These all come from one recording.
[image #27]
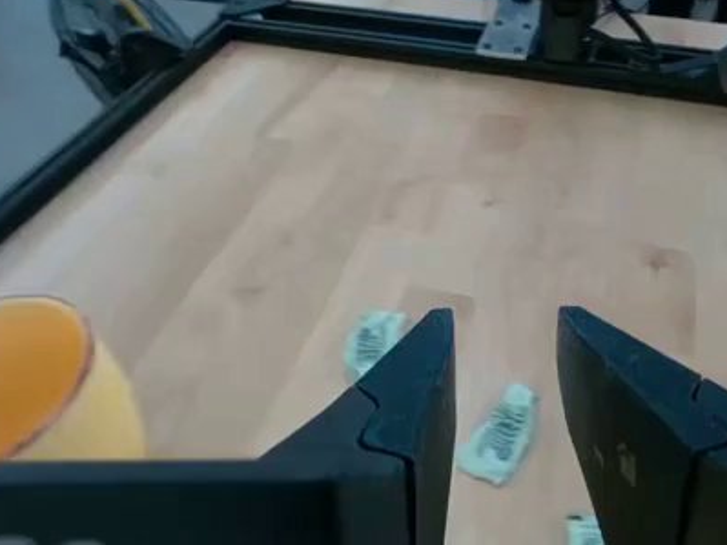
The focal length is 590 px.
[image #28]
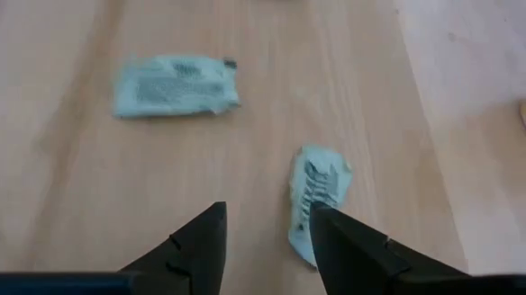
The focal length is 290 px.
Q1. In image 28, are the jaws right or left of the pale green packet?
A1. right

